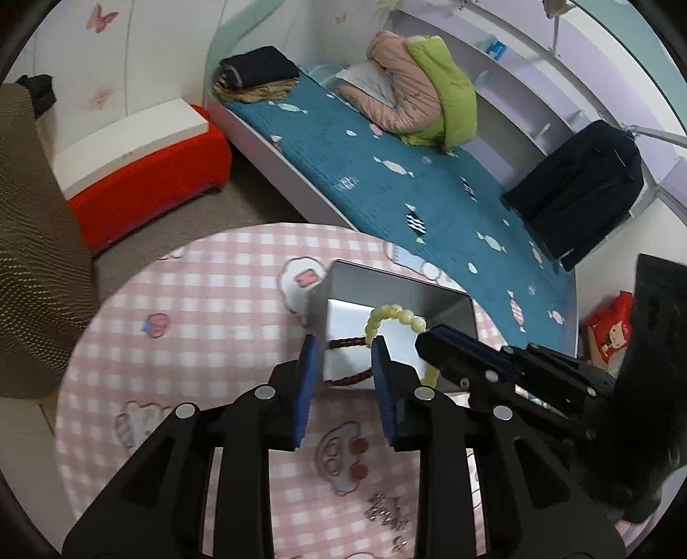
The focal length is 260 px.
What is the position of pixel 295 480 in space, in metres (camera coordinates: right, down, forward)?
(-0.039, 0.162, 0.162)

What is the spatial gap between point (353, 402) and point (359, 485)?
0.079m

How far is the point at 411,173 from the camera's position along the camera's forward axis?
3.173 ft

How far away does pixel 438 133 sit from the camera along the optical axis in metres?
1.064

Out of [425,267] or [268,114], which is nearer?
[425,267]

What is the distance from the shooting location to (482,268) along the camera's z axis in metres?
0.841

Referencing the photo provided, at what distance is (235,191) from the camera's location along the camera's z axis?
112.5 cm

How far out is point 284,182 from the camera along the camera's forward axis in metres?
0.834

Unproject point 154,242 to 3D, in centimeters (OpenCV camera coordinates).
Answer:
(-76.3, -13.8, 85.5)

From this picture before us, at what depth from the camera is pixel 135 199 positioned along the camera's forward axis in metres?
0.692

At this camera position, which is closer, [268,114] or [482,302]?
[482,302]

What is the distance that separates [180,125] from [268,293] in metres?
0.900

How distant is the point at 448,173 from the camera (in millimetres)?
1110

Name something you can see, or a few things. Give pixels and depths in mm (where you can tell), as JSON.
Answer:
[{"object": "dark red beaded bracelet", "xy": [349, 360]}, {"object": "pink checked tablecloth", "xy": [223, 301], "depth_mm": 213}, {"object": "shallow rectangular silver metal tin", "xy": [447, 301], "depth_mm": 243}]

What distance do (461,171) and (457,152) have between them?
228 mm

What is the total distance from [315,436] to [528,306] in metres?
1.007

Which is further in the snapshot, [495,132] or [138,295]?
[495,132]

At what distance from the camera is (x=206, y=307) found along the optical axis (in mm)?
204
